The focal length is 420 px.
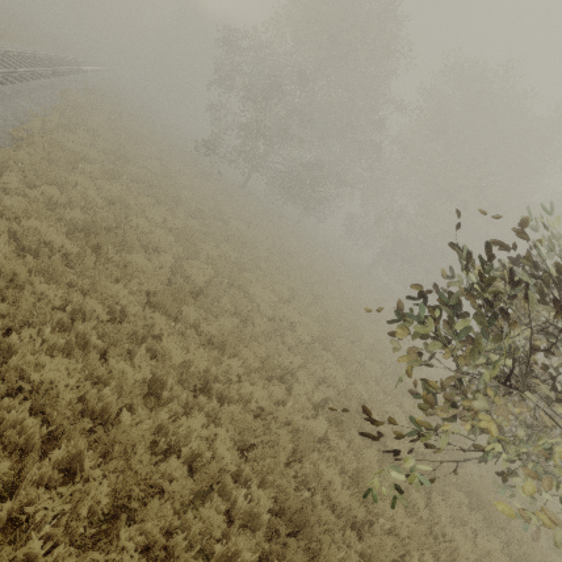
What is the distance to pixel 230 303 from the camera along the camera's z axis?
1063cm

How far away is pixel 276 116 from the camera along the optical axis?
94.3 ft

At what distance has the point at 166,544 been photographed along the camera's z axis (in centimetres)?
473

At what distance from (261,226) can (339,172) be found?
10.1 m

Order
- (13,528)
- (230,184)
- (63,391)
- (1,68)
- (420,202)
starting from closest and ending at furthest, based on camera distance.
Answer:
(13,528), (63,391), (1,68), (230,184), (420,202)

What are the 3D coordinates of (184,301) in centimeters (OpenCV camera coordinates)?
(-216, 43, 919)

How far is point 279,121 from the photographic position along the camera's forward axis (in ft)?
94.2

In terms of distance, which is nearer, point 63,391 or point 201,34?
point 63,391

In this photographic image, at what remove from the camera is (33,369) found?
5.05m

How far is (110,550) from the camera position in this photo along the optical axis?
13.5 feet

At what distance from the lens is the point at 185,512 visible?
207 inches

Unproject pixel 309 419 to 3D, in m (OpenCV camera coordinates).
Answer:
(0.52, 2.72, 8.67)

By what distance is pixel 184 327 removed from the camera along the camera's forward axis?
911 centimetres

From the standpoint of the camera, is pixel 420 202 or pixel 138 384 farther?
pixel 420 202

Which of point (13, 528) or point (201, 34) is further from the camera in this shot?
point (201, 34)

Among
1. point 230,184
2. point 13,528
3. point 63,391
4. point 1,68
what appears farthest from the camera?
point 230,184

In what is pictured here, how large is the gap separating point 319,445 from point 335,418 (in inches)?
61.0

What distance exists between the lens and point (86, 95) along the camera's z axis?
2560 cm

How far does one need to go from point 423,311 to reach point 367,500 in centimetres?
383

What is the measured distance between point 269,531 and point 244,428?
74.8 inches

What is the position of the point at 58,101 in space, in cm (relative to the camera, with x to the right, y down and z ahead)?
(-1040, -838, 1826)
